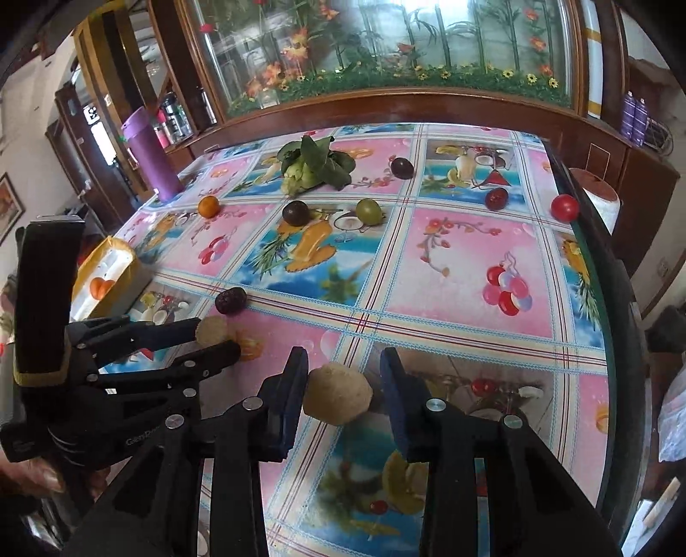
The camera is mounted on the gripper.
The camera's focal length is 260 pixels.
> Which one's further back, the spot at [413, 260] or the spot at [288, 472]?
spot at [413, 260]
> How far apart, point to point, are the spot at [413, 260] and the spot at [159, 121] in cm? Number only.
223.2
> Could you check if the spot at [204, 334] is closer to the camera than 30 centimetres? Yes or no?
Yes.
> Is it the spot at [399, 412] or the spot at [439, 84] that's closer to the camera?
spot at [399, 412]
